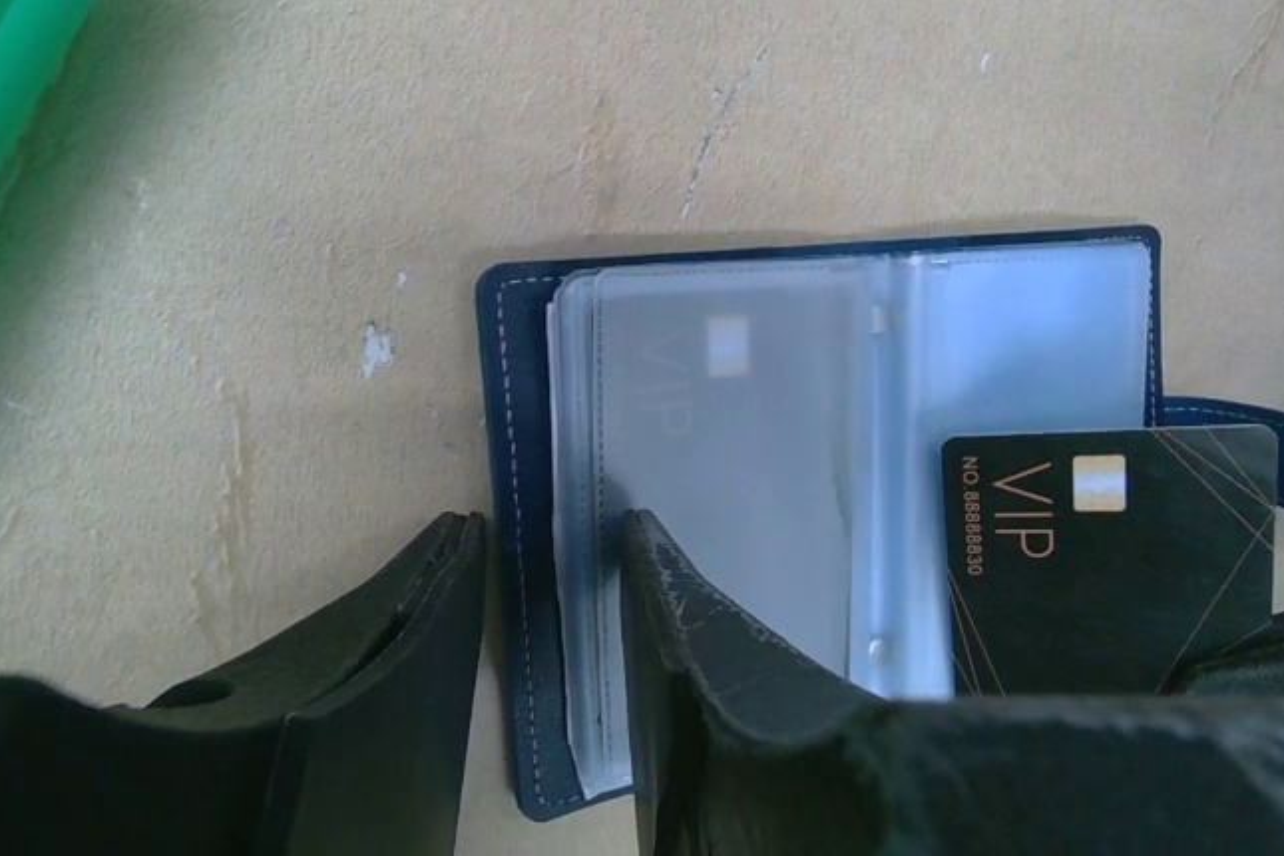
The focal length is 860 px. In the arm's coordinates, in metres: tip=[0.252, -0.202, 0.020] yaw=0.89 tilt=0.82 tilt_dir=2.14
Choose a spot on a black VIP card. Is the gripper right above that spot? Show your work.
Black VIP card: at (1105, 522)
Where the gripper would land: (540, 524)
Offset right in the picture ~ 0.100 m
Offset up in the picture ~ 0.000 m
Picture right, in the arm's axes = (cos(yaw), sin(yaw)) = (cos(0.89), sin(0.89)) = (0.629, 0.777)
Picture up, in the arm's axes = (-sin(yaw), cos(yaw)) = (-0.777, 0.629)
Move = offset right * picture right + offset up * picture up = 0.100 * (0.629, 0.777) + 0.000 * (-0.777, 0.629) = (0.063, 0.078) m
New position = tip + move = (0.252, -0.202) + (0.063, 0.078) = (0.315, -0.124) m
Distance to move = sqrt(0.063**2 + 0.078**2) = 0.100 m
Lined up (within 0.02 m)? 0.100 >= 0.02, so no
